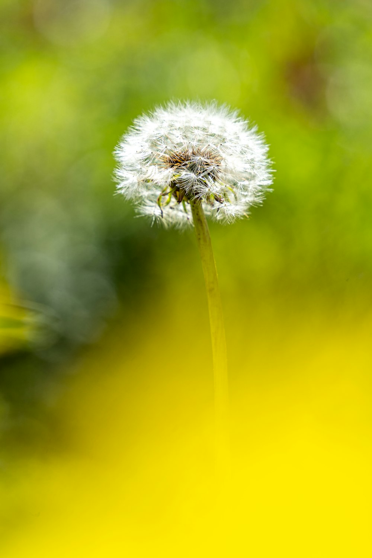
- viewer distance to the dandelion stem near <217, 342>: 14cm.
